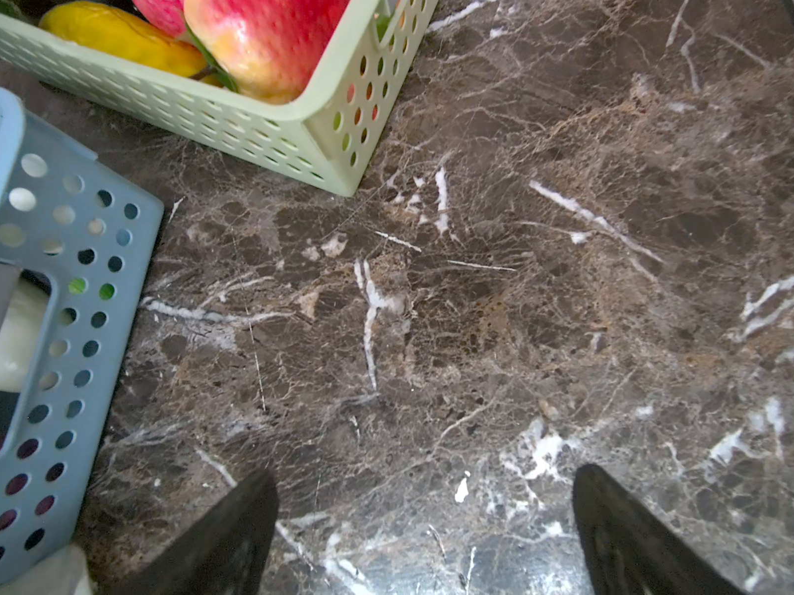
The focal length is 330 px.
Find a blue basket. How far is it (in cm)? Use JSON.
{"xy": [94, 213], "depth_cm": 16.9}
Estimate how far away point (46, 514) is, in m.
0.166
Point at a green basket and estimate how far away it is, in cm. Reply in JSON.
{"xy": [312, 139], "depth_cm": 14.1}
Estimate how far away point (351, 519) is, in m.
0.177
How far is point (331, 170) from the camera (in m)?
0.171
